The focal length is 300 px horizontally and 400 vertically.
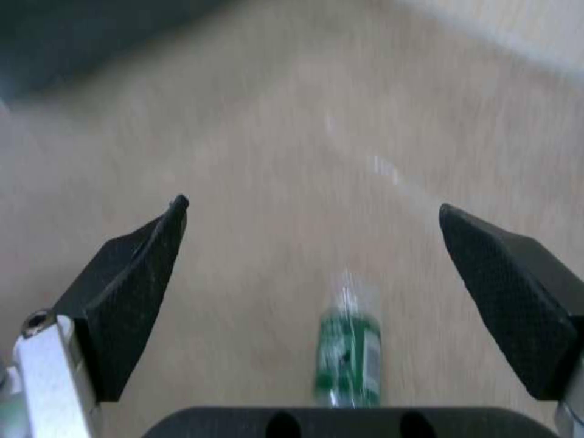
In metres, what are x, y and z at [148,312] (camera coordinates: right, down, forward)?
(-0.047, 0.022, 0.097)

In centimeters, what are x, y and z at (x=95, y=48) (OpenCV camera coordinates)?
(-34.9, -23.0, 52.5)

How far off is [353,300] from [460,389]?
10.6cm

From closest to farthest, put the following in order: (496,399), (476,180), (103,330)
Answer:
(103,330) < (496,399) < (476,180)

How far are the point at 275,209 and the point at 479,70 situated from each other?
394mm

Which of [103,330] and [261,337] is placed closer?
[103,330]

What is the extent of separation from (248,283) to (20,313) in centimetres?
22.3

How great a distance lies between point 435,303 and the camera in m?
0.29

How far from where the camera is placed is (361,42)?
523 millimetres

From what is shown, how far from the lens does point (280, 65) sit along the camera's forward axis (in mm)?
491

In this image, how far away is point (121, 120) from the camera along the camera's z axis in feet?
1.41

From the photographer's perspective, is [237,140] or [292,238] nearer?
[292,238]

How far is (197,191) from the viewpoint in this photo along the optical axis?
362 millimetres

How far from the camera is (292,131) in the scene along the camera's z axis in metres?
0.41

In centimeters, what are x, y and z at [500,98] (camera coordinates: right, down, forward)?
(31.7, -14.0, 44.9)

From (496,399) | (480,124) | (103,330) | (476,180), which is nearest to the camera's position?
(103,330)

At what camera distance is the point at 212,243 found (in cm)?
32.6

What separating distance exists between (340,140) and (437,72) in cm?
21.1

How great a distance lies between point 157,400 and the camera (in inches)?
9.92

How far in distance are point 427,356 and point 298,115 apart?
0.937 feet

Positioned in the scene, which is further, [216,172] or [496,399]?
[216,172]

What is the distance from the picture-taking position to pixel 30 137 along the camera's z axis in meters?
0.41

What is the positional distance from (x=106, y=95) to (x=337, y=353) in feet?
1.50
